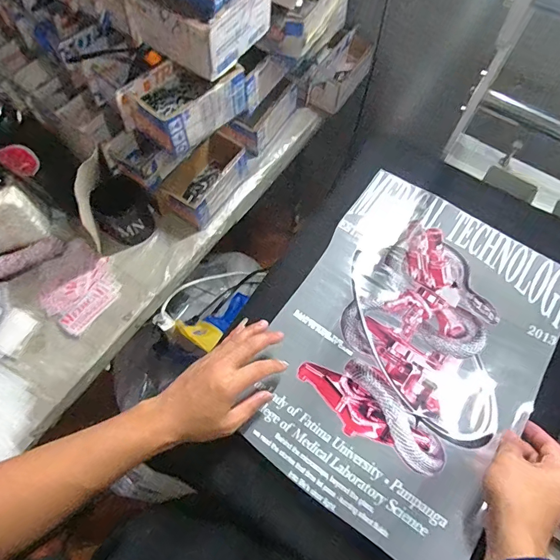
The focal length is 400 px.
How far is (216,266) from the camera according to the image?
94.7cm

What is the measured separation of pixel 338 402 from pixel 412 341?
12.8 centimetres

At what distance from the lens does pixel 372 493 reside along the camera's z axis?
1.454 ft

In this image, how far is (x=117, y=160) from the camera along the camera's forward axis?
2.132 ft

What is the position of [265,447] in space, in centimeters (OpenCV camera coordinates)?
(-1.7, 19.9, 47.2)

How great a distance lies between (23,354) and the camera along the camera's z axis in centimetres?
65.2

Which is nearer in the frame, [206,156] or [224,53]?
[224,53]

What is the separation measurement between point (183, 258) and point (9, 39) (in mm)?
503

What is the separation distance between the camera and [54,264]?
714mm

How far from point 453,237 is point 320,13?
0.423m

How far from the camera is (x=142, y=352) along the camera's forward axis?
32.36 inches

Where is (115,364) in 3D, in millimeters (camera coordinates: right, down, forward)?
(-333, 171, 801)

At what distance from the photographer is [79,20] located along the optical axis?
61.2cm

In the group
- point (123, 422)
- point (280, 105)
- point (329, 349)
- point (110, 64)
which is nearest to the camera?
point (123, 422)

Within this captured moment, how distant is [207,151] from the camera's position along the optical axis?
76.2 centimetres

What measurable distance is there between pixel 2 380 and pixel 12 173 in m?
0.331

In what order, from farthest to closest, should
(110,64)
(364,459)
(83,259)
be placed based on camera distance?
(83,259) → (110,64) → (364,459)

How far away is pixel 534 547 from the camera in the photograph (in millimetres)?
340

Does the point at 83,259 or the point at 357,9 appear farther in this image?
the point at 357,9

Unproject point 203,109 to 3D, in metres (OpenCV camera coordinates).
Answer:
(-0.110, -0.247, 0.575)

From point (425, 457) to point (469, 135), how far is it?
671mm

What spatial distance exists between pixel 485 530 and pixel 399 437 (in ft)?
0.377

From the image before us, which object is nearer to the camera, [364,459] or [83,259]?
[364,459]
